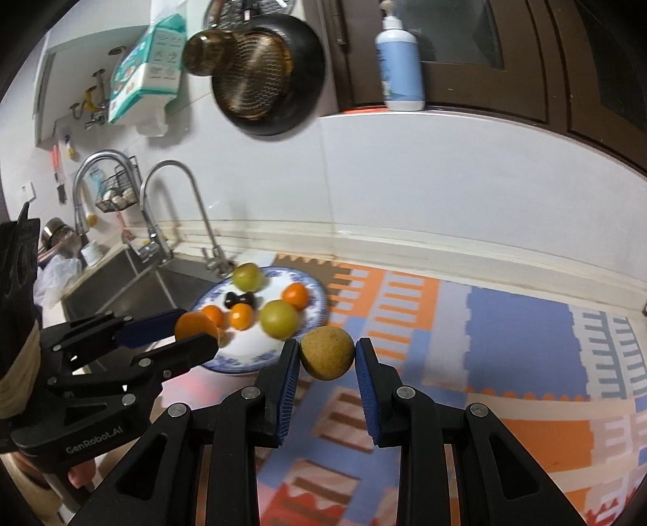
I need the width of the green fruit at pixel 279,318. A rough figure will do.
Approximately 2 inches.

Please identify which of the faucet at pixel 218,261 and the plate at pixel 248,351 is nearest the camera.
Pretty sure it's the plate.

Quick check: how far is the yellow-green fruit at pixel 326,347 from the green fruit at pixel 279,318? A rough figure will do.
I'd say 7 inches.

